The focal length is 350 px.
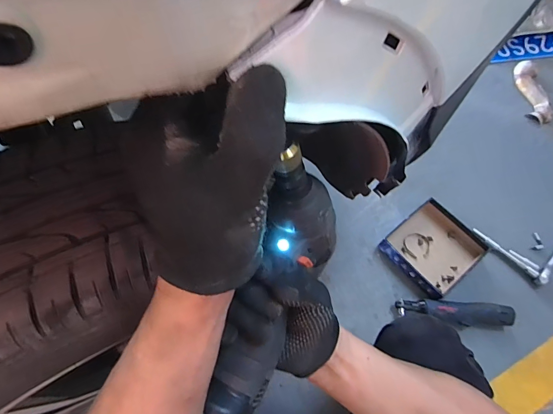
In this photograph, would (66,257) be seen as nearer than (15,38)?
No

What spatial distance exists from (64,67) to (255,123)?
6.7 cm

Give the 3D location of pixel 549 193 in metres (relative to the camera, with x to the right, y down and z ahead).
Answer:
(0.856, -0.043, 1.165)

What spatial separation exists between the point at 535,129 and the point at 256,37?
141.1cm

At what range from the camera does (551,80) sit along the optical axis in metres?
1.314

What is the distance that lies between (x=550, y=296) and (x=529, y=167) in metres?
0.460

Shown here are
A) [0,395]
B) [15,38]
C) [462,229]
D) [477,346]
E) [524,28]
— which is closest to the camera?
[15,38]

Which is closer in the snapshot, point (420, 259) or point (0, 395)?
point (0, 395)

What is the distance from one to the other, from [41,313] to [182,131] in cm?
19.4

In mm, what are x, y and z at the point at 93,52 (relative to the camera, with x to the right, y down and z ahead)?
(-59, -50, 111)

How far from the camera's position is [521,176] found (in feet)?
3.945

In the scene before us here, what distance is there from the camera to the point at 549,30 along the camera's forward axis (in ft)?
4.658

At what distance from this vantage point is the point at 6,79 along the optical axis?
3.96 inches

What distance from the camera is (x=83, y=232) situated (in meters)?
0.279

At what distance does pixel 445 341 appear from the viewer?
1.427 ft

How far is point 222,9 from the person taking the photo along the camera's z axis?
0.129 metres

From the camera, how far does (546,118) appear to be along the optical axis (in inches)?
48.43

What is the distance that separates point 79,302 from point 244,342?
5.14 inches

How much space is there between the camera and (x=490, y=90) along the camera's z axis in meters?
1.284

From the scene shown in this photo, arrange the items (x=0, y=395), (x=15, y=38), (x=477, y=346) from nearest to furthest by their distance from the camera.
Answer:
(x=15, y=38) < (x=0, y=395) < (x=477, y=346)

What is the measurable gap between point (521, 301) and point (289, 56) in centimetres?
106.3

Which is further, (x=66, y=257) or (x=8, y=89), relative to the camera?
(x=66, y=257)

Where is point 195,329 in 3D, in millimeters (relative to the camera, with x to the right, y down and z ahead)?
(-46, 70, 198)
